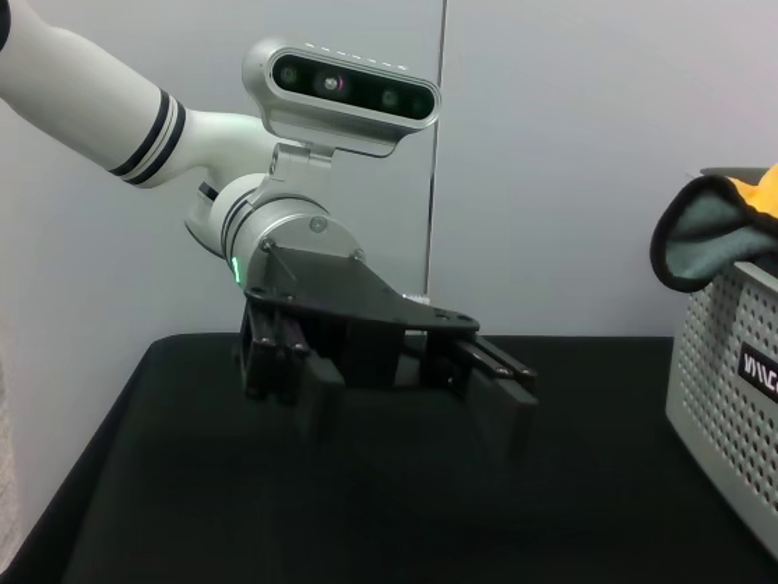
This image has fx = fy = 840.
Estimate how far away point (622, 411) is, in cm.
66.3
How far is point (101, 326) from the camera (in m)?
0.786
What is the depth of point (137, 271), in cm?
77.2
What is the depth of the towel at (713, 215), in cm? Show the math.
Real size ≈ 6.1 cm
Edge pixels: (709, 173), (720, 271)
Size in the image = sqrt((720 - 709)^2 + (271 - 173)^2) = 99 px
Distance from the camera = focal length * real size / size in the image = 840 * 6.1 / 99 = 51.8 cm
